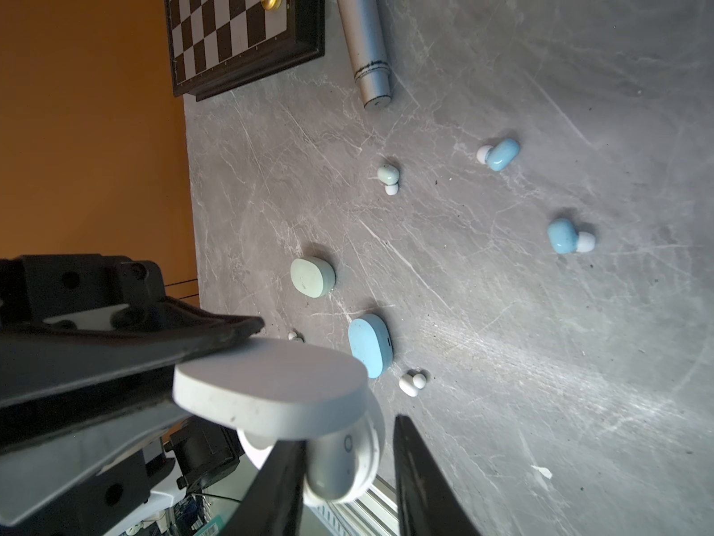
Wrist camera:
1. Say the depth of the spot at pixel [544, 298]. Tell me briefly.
8.6 inches from the camera.
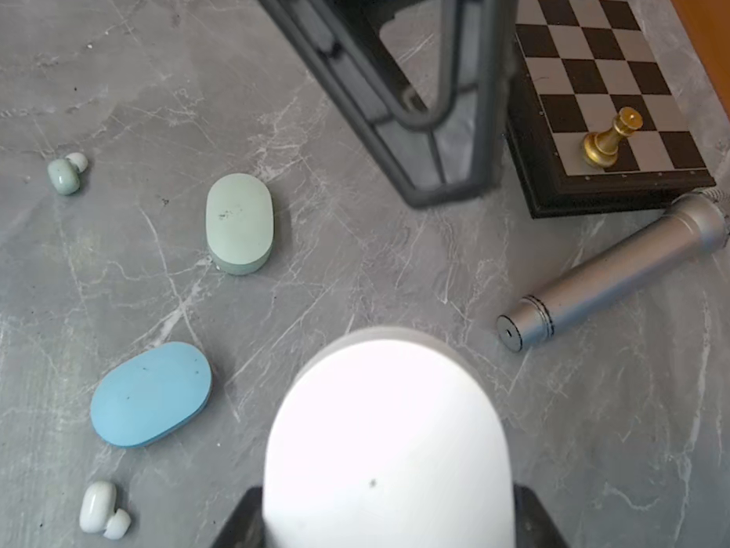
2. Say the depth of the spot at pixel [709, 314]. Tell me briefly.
16.5 inches from the camera.
